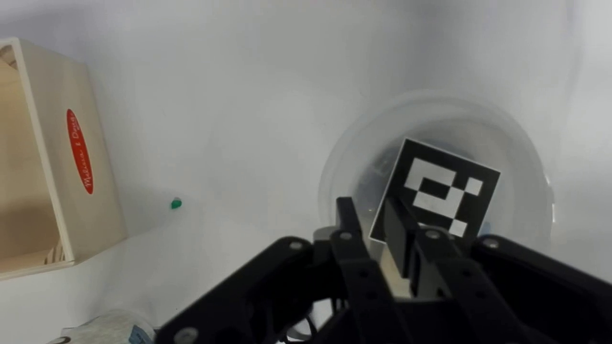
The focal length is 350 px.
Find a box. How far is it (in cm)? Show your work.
Location: (60, 166)
Edge pixels: (63, 55), (63, 267)
Size in pixels = 267 − 55 = 212 px
Actual size ≈ 13.7 cm
Distance from the camera = focal length × actual size ÷ size in pixels = 350 × 13.7 ÷ 212 = 22.6 cm
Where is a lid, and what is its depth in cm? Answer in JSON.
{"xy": [442, 184], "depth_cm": 18.2}
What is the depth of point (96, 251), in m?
0.229
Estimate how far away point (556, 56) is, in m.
0.261
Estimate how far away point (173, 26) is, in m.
0.255
